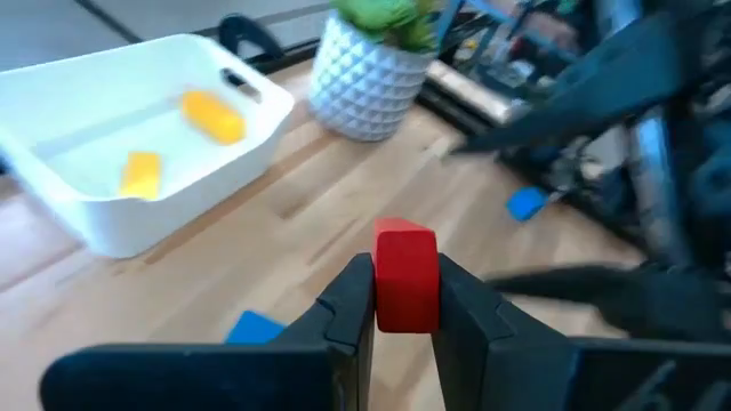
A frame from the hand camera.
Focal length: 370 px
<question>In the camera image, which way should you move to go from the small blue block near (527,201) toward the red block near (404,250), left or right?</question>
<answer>Left.</answer>
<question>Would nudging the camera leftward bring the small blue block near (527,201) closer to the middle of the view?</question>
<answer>No.</answer>
